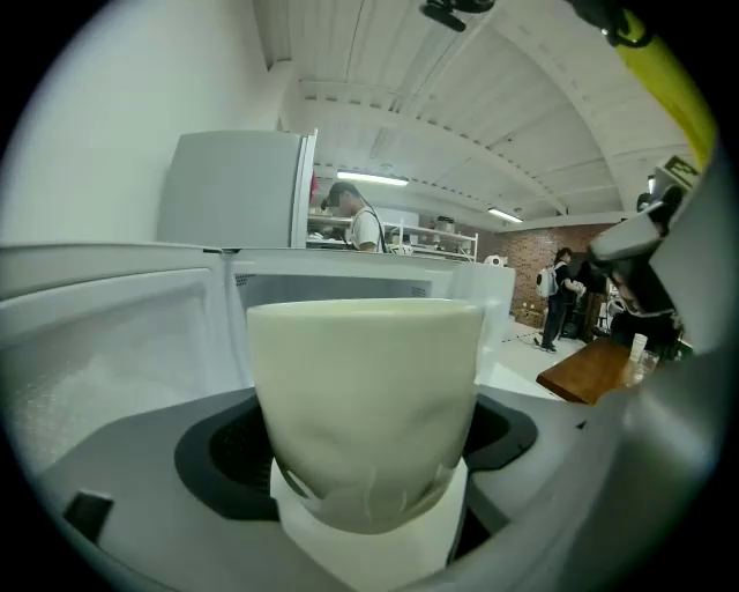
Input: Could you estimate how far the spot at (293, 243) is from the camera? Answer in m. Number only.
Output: 0.554
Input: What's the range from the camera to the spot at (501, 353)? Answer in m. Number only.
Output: 2.135
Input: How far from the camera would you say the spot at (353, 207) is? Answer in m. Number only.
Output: 1.156
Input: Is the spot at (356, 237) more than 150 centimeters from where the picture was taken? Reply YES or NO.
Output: NO
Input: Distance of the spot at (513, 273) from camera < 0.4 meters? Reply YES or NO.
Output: YES
